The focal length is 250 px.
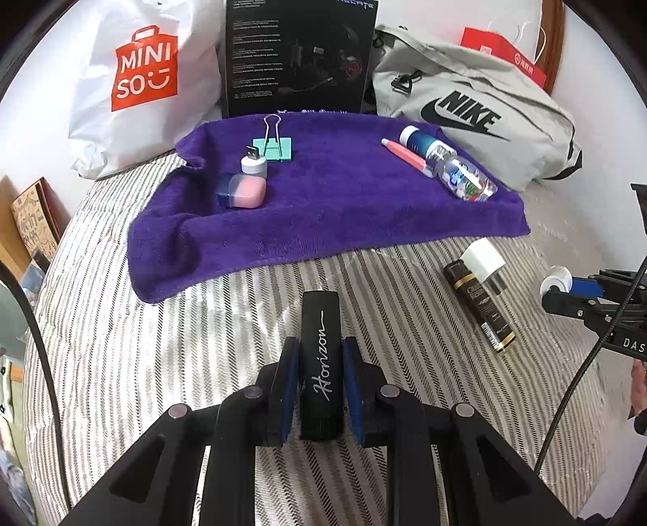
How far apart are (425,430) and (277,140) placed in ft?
0.88

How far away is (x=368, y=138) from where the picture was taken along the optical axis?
0.29m

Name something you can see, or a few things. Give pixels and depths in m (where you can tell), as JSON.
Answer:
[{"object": "white Miniso bag", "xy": [142, 73]}, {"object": "mint binder clip", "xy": [273, 148], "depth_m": 0.234}, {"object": "black carton", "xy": [299, 57]}, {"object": "blue jar", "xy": [419, 140], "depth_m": 0.263}, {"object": "pink-and-blue case", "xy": [243, 190], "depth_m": 0.180}, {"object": "purple towel", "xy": [344, 211], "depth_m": 0.151}]

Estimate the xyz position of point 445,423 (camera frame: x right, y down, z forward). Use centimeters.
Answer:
(4.1, 4.7, 6.4)

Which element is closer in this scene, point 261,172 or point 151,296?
point 151,296

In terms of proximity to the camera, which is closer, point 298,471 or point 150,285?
point 298,471

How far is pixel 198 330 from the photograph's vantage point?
0.14 meters

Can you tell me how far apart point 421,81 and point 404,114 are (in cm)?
6.9

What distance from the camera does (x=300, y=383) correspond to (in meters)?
0.11

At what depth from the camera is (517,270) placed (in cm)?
18.7

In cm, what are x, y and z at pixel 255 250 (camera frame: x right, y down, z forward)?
(-4.1, -1.9, 15.4)

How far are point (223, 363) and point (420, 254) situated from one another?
0.523 feet

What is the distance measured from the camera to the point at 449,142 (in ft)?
0.91

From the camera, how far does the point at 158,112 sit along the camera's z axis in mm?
196

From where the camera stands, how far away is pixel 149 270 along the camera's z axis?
0.404ft

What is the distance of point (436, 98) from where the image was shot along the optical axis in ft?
0.88

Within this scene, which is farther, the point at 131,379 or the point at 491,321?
the point at 491,321

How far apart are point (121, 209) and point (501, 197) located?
0.42 meters
